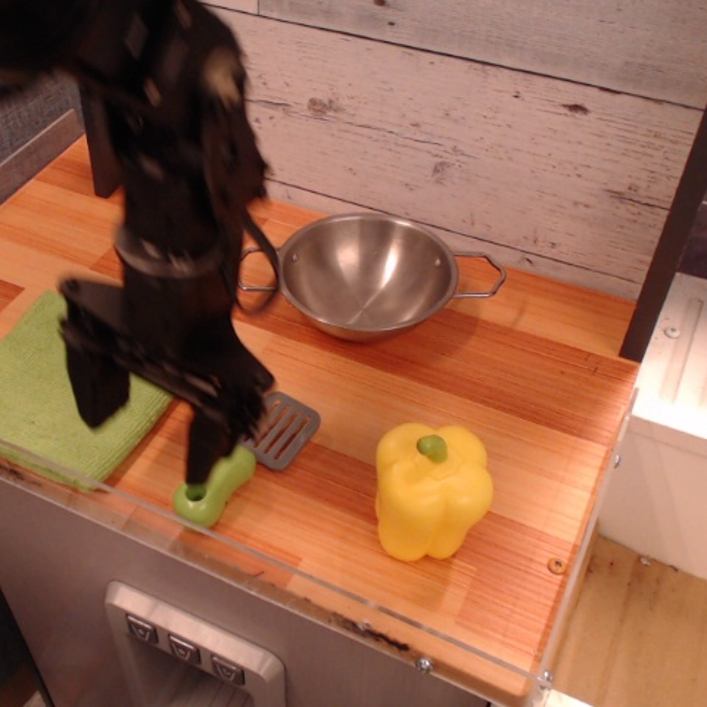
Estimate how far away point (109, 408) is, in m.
0.410
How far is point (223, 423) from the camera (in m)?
0.353
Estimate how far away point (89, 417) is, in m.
0.401
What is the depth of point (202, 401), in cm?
35.9
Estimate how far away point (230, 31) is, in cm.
27.6
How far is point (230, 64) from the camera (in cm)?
28.1
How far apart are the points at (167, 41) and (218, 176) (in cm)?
5.7
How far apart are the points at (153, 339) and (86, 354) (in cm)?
4.0
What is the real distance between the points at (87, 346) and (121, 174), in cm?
8.3
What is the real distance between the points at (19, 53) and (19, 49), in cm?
0.3
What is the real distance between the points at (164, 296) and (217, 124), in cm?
7.5
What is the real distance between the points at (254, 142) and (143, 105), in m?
0.081
